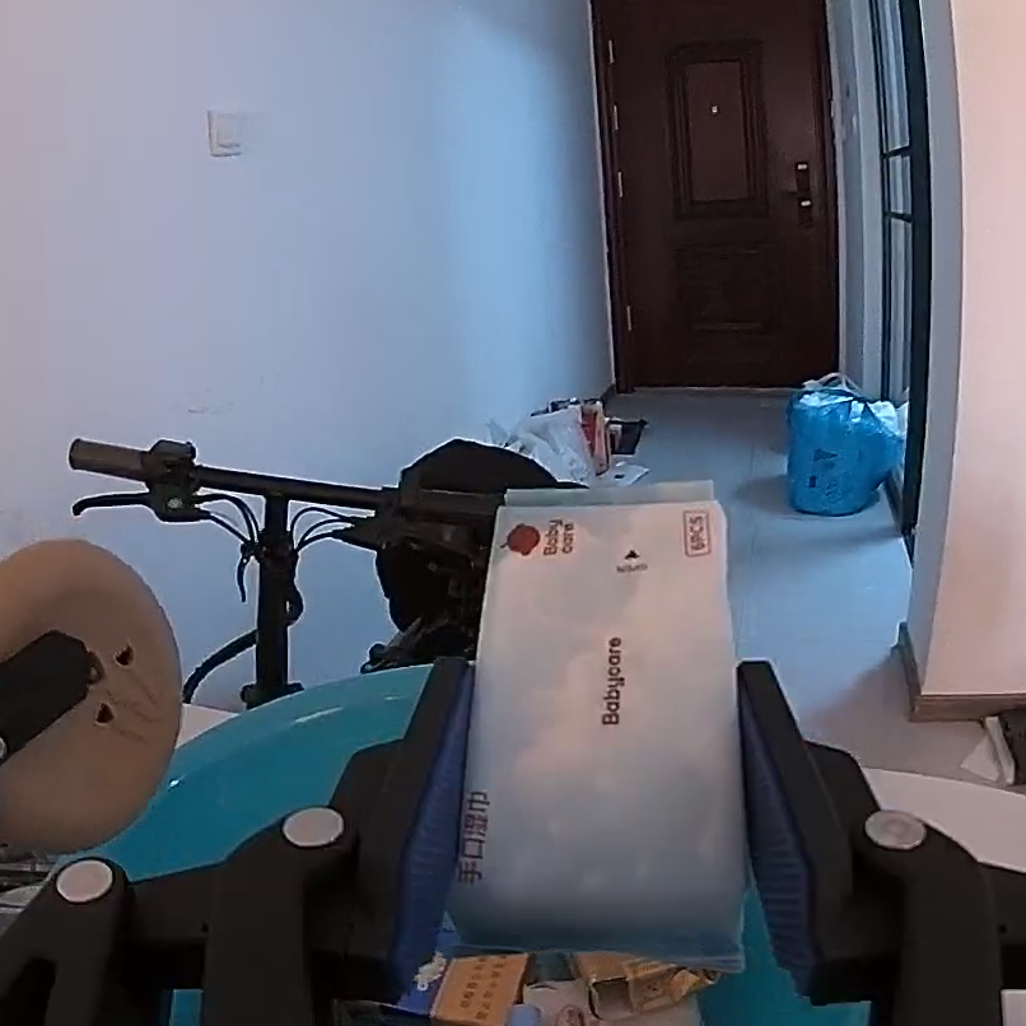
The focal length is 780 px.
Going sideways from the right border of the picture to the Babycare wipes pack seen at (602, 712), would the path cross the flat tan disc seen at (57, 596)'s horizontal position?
No.
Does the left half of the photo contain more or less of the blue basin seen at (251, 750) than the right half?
More.
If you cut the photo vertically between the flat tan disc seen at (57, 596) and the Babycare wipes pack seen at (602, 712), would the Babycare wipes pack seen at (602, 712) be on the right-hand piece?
Yes.
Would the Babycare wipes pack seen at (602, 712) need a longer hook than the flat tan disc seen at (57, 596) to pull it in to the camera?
No.
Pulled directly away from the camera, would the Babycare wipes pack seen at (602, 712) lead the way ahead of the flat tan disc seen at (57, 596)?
No.
